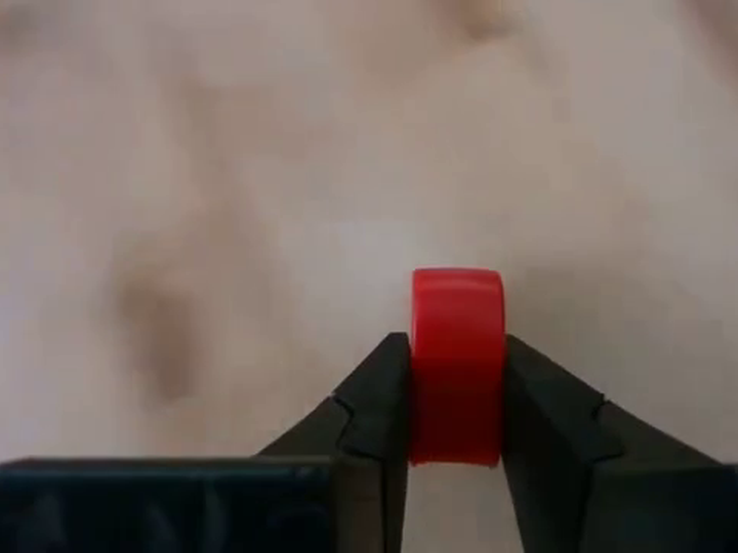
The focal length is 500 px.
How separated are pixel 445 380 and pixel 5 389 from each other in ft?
0.343

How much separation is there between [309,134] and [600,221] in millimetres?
75

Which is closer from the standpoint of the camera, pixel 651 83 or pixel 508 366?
pixel 508 366

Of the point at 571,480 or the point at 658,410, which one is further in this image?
the point at 658,410

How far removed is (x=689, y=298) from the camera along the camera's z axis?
0.109 meters

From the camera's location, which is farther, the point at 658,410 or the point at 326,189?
the point at 326,189

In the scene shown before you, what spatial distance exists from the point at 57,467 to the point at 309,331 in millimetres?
80

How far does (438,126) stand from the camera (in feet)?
0.413

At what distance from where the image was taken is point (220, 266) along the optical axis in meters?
0.123

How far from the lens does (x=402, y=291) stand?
11.7 cm

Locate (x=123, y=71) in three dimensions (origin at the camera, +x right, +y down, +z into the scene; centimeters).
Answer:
(-6.6, -5.6, 13.9)

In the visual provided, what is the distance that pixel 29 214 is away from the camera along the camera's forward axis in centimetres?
13.2

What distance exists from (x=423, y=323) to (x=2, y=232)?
0.371 feet

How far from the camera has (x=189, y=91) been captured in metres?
0.136

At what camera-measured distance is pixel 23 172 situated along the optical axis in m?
0.135

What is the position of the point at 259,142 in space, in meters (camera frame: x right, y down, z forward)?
(-0.028, -0.034, 0.130)

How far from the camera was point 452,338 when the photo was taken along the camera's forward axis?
3.36 inches

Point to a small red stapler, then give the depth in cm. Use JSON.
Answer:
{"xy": [457, 326], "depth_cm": 8.5}
